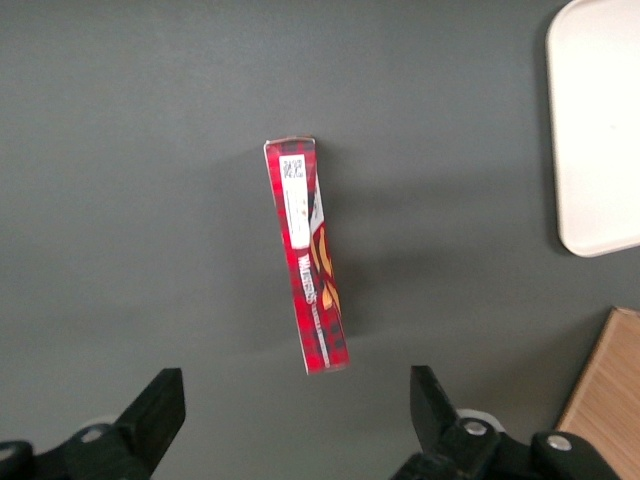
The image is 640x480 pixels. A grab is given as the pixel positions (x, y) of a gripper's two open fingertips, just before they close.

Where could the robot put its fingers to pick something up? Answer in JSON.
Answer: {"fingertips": [[278, 263], [335, 253]]}

